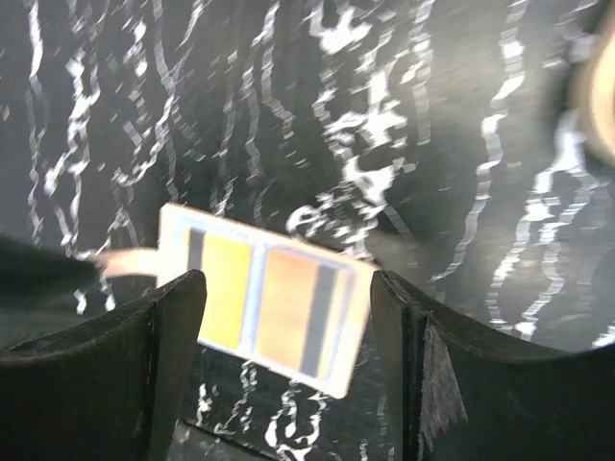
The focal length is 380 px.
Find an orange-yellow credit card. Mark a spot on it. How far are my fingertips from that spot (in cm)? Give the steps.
Where the fingertips would meet: pixel (287, 276), depth ~ 14.9 cm
Orange-yellow credit card: pixel (286, 309), depth ~ 26.0 cm
Forward = object depth - fingertip depth = 26.0 - 14.9 = 11.1 cm
Right of the fingertips ~ -0.7 cm
Down from the fingertips ~ 3.5 cm
Total distance = sqrt(forward**2 + right**2 + down**2) = sqrt(11.1**2 + (-0.7)**2 + 3.5**2) = 11.7 cm
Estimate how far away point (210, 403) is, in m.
0.32
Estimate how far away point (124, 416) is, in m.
0.08
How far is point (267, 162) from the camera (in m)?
0.24
